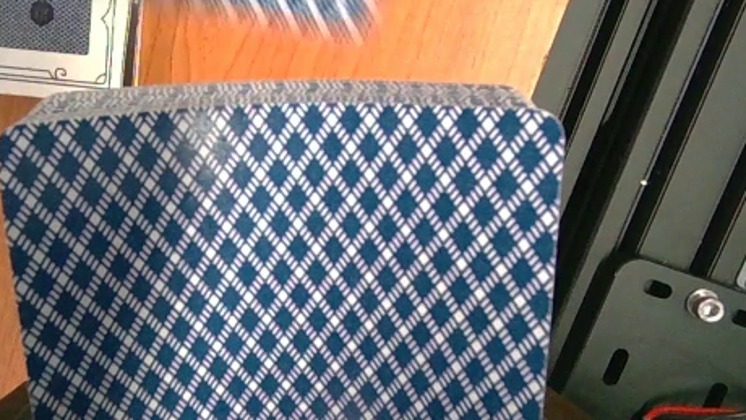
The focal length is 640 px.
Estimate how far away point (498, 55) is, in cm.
24.8
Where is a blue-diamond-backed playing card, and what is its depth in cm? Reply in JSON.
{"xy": [284, 284], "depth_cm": 7.3}
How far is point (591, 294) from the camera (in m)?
0.257
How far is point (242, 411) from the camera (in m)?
0.075
